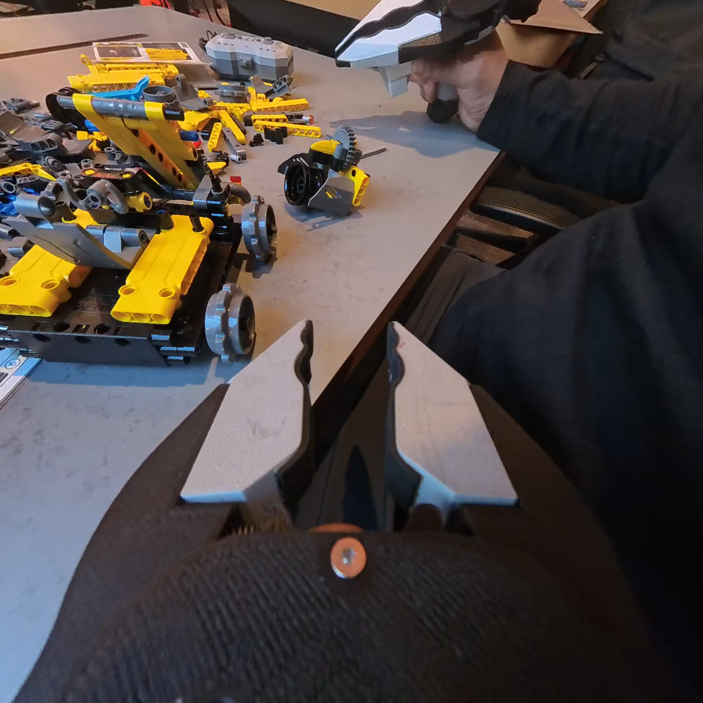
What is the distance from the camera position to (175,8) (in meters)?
1.695

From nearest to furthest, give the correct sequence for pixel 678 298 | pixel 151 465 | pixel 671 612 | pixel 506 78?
pixel 151 465 → pixel 671 612 → pixel 678 298 → pixel 506 78

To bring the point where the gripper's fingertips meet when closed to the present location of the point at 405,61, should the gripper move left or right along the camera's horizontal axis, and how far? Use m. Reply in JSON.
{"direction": "right", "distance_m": 0.053}

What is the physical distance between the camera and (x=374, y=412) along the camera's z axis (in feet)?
0.562

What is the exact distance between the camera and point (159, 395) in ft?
0.482

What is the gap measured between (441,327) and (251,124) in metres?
0.307

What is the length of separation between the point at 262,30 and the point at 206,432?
82.0cm

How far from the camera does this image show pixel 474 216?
1.395 meters

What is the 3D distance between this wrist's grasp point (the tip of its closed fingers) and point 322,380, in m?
0.035

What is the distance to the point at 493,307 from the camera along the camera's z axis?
0.624 ft

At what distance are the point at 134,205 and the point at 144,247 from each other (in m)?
0.020

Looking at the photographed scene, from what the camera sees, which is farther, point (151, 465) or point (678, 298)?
point (678, 298)

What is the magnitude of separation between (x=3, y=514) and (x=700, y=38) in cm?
113.6

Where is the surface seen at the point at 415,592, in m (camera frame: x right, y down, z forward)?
(0.010, 0.037, 0.046)

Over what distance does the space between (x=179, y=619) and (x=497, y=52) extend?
1.517ft

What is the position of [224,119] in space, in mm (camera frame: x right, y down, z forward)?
(-135, -247, 313)

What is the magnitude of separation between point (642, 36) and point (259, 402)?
105.4 cm

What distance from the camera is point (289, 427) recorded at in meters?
0.079

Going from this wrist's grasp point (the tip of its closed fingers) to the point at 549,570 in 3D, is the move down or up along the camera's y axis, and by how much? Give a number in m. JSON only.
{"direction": "down", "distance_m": 0.053}

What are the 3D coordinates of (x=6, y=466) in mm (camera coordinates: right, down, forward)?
(-144, 48, 123)

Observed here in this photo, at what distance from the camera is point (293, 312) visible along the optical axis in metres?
0.185

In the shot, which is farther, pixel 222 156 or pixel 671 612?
pixel 222 156

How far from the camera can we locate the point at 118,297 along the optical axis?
13.7 centimetres

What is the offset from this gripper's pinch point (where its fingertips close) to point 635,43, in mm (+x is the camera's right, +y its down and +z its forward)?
(591, -626, 461)

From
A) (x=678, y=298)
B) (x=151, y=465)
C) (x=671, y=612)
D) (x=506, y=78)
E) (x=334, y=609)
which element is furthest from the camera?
(x=506, y=78)

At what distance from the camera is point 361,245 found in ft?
0.749
